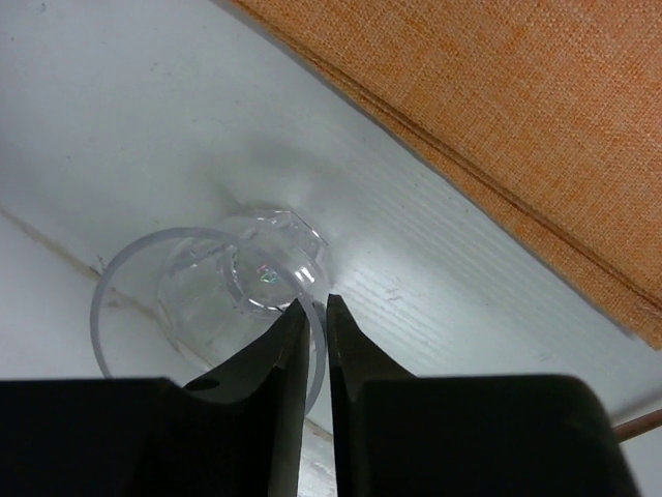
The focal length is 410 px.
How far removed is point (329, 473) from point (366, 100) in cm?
21.8

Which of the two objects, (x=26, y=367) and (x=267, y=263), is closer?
(x=267, y=263)

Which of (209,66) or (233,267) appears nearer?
(209,66)

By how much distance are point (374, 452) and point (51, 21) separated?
256 mm

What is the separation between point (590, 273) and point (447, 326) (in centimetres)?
7.3

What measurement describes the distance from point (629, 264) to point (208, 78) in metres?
0.215

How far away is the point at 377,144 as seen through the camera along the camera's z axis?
0.195m

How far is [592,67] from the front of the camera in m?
0.167

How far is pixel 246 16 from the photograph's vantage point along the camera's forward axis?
7.35 inches

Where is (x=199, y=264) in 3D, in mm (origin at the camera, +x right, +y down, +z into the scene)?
(-72, 7, 221)

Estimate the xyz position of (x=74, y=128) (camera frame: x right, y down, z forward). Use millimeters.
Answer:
(-137, -65, 214)

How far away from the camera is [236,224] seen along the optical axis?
0.700 ft

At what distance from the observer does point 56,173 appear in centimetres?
22.3

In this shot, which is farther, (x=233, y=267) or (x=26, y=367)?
(x=26, y=367)

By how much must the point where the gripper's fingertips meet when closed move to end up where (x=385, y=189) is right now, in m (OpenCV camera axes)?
(0.031, -0.049, 0.051)

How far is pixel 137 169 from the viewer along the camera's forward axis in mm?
216

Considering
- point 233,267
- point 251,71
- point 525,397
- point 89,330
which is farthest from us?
point 89,330

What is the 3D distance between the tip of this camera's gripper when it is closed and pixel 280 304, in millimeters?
73

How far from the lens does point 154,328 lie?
24.0 centimetres

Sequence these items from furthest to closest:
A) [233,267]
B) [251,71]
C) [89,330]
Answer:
1. [89,330]
2. [233,267]
3. [251,71]

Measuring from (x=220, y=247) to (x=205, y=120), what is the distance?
6.5 cm

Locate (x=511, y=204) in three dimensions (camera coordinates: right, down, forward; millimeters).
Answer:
(84, -22, 192)

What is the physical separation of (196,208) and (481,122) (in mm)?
147

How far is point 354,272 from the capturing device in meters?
0.215

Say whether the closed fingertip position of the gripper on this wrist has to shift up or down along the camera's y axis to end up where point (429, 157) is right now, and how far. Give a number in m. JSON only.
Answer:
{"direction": "up", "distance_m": 0.062}

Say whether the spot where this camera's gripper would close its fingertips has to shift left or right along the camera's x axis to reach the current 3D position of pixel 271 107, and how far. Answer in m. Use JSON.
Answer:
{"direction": "left", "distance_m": 0.024}

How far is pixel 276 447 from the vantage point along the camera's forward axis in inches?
2.58
